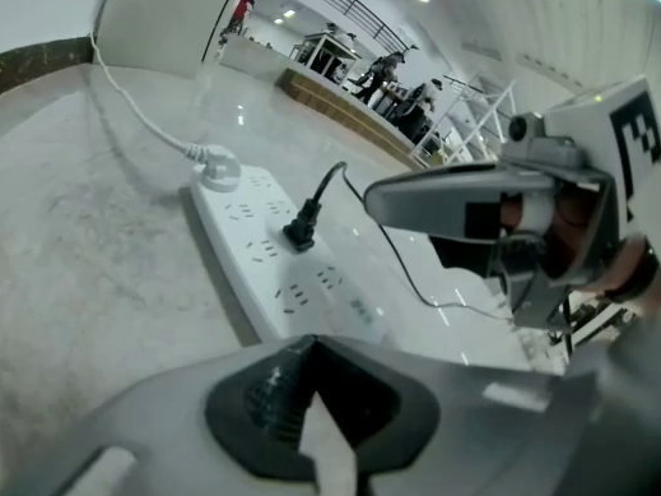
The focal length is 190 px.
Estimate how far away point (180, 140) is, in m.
0.227
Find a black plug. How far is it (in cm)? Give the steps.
Position in the image: (297, 232)
Endpoints: (292, 244), (320, 209)
Span in pixels = √((320 − 292)² + (244 − 209)²) = 45 px
Actual span ≈ 3.6 cm
Distance from the camera = focal length × actual span / span in pixels = 190 × 3.6 / 45 = 15.2 cm
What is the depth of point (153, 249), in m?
0.122
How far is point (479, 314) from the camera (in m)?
0.356
